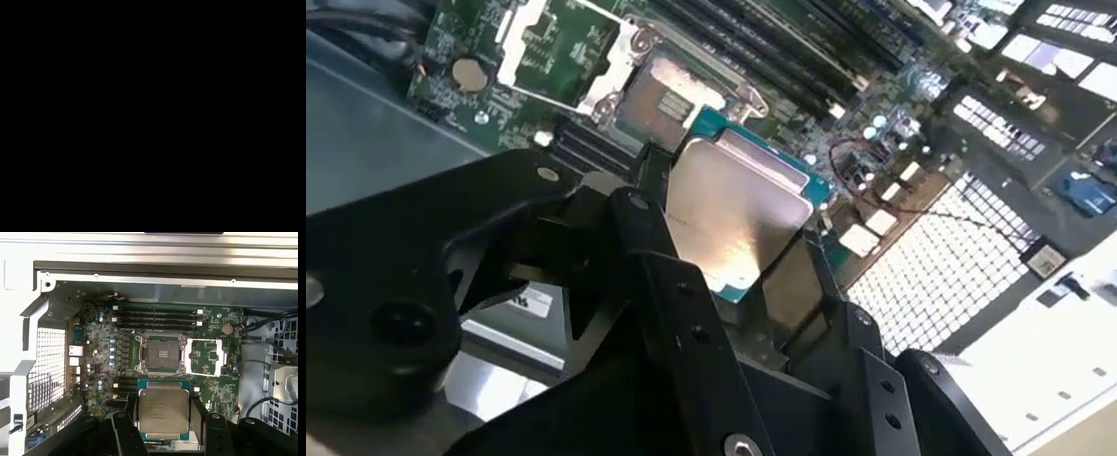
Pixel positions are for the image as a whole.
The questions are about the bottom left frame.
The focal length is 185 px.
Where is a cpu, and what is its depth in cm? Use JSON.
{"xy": [164, 410], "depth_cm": 15.5}
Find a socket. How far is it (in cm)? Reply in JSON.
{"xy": [160, 354], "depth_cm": 33.5}
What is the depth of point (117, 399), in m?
0.331
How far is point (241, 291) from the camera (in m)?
0.230
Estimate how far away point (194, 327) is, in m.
0.334
